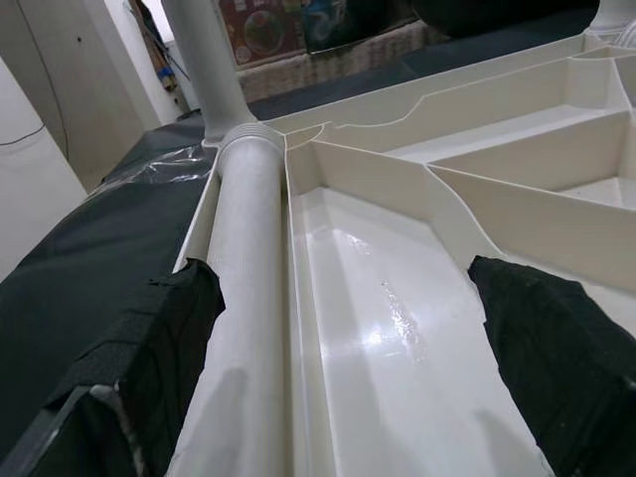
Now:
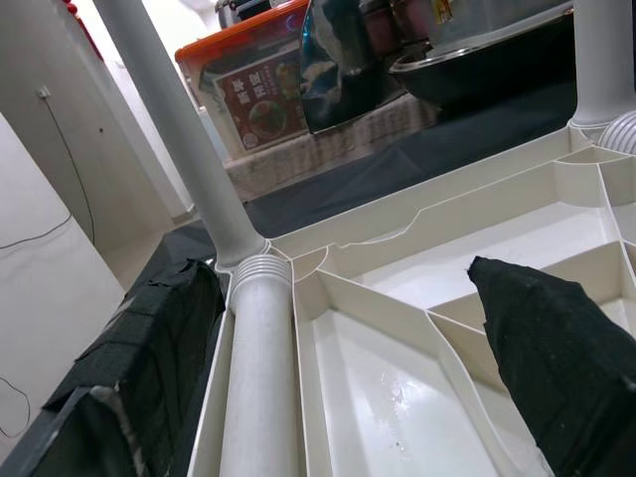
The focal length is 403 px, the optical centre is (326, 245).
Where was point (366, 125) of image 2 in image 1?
[365, 52]
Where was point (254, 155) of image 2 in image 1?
[246, 71]
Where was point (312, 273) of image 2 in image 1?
[306, 143]
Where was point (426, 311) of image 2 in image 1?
[426, 164]
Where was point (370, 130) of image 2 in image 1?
[369, 58]
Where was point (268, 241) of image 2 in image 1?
[260, 121]
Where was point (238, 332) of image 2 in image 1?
[224, 186]
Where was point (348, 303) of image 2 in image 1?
[340, 178]
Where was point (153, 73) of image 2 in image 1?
out of view
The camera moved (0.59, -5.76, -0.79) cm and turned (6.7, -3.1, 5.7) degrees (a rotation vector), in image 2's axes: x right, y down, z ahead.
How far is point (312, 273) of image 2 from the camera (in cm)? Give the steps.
In image 1: (306, 143)
Lens distortion: small
Without the rotation = (306, 143) rotated by (-6.7, 3.1, -5.7) degrees = (321, 193)
Disparity in y = 193 - 273 = -80 px
Pixels from centre = 193 - 245 = -52 px
Depth = (focal length × move down - pixels from centre × move ahead) / disparity = (403 × (-5.76) - (-52) × (-0.79)) / (-80) = (-2321.28 - 41.08) / (-80) = -2362.36 / (-80) = 29.5 cm
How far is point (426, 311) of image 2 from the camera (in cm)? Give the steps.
In image 1: (426, 164)
Lens distortion: small
Without the rotation = (426, 164) rotated by (-6.7, 3.1, -5.7) degrees = (441, 201)
Disparity in y = 201 - 311 = -110 px
Pixels from centre = 201 - 245 = -44 px
Depth = (focal length × move down - pixels from centre × move ahead) / disparity = (403 × (-5.76) - (-44) × (-0.79)) / (-110) = (-2321.28 - 34.76) / (-110) = -2356.04 / (-110) = 21.4 cm
